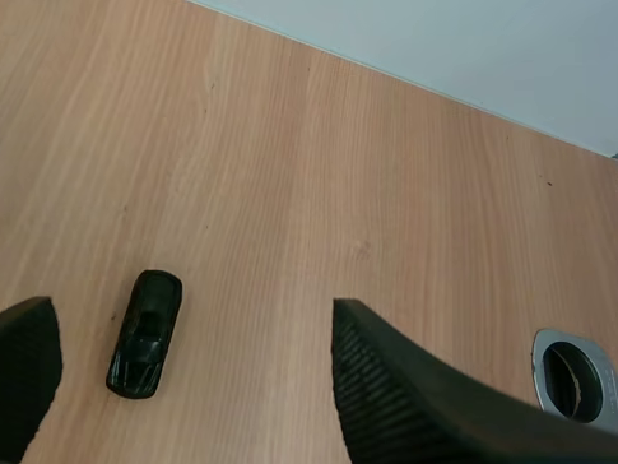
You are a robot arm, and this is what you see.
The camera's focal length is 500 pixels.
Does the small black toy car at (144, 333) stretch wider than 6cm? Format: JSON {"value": false}
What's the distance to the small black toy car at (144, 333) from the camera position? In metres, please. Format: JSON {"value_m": 0.261}
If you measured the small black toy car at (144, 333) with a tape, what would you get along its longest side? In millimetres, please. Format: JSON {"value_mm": 67}
